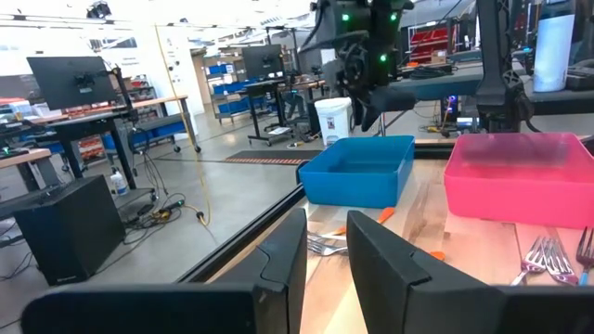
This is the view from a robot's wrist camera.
gap between jaw tips and the silver fork at (560, 269)? Measure in mm. Digits only.
361
